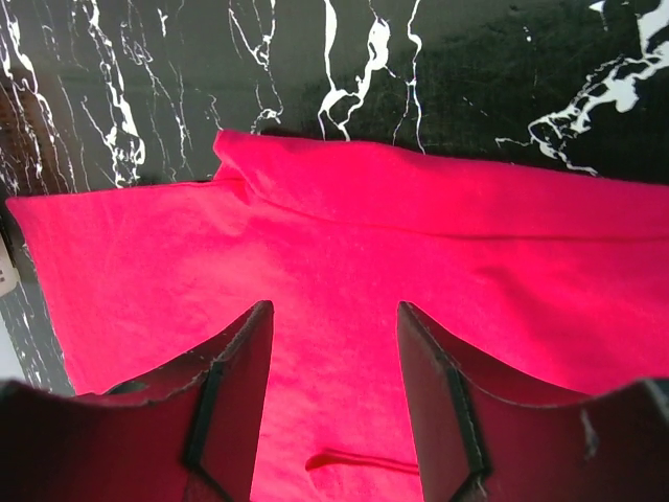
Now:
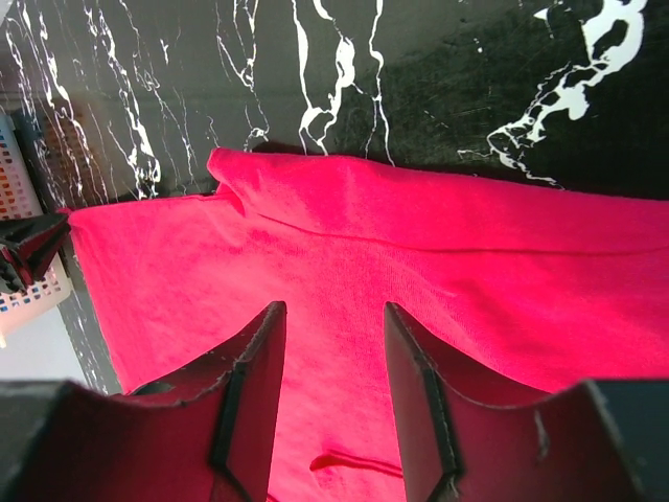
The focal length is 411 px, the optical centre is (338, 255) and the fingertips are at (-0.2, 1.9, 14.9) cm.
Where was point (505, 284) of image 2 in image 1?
[537, 271]
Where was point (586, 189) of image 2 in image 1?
[629, 178]
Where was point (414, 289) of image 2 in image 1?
[437, 277]
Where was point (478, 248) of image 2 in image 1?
[510, 235]
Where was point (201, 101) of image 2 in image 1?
[203, 79]
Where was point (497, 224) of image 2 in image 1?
[532, 211]
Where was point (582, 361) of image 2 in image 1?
[612, 346]
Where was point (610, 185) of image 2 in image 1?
[652, 176]
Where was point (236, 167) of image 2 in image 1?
[246, 150]
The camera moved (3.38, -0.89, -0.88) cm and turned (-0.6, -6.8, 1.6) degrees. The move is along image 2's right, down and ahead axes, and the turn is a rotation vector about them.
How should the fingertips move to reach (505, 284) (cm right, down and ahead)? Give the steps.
Same point in image 1: (537, 271)
Lens distortion: small
Corrected for the turn = (537, 271) rotated by (0.6, 6.8, -1.6) degrees = (601, 261)
Parallax in x = 601 − 505 = 96 px
Pixels from centre = 601 − 338 = 263 px
Depth = (focal length × move right − pixels from centre × move ahead) / parallax = (411 × 3.38 − 263 × (-0.88)) / 96 = (1389.18 − (-231.44)) / 96 = 1620.62 / 96 = 16.9 cm
Right of the camera = (x − centre x) × depth / focal length = (505 − 338) × 16.9 / 411 = 6.9 cm
Down from the camera = (y − centre y) × depth / focal length = (284 − 255) × 16.9 / 411 = 1.2 cm
From the fingertips = (right, down, depth) − fingertips = (6.9, 1.2, 16.9) − (-0.2, 1.9, 14.9) = (7.1, -0.7, 2.0) cm
Would the fingertips close on that exact spot? no
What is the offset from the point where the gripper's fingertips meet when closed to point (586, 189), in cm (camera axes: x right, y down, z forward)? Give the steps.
Same point in image 1: (629, 178)
Lens distortion: small
Corrected for the turn = (629, 178) rotated by (0.6, 6.8, -1.6) degrees = (707, 156)
Parallax in x = 707 − 586 = 121 px
Pixels from centre = 707 − 338 = 369 px
Depth = (focal length × move right − pixels from centre × move ahead) / parallax = (411 × 3.38 − 369 × (-0.88)) / 121 = (1389.18 − (-324.72)) / 121 = 1713.9 / 121 = 14.2 cm
Right of the camera = (x − centre x) × depth / focal length = (586 − 338) × 14.2 / 411 = 8.6 cm
Down from the camera = (y − centre y) × depth / focal length = (189 − 255) × 14.2 / 411 = -2.3 cm
From the fingertips = (right, down, depth) − fingertips = (8.6, -2.3, 14.2) − (-0.2, 1.9, 14.9) = (8.8, -4.2, -0.7) cm
Would the fingertips close on that exact spot? no
